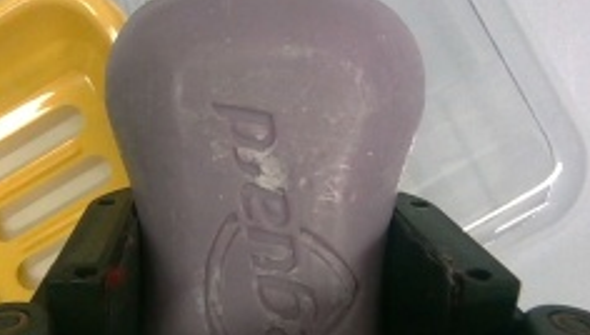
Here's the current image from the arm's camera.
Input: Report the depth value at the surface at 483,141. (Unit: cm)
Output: roughly 18.5 cm
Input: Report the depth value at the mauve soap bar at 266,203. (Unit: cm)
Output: roughly 7.9 cm
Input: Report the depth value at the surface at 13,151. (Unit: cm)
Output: roughly 15.5 cm
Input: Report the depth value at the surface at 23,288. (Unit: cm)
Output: roughly 15.2 cm
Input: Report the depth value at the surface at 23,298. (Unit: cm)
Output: roughly 15.2 cm
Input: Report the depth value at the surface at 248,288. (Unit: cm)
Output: roughly 7.7 cm
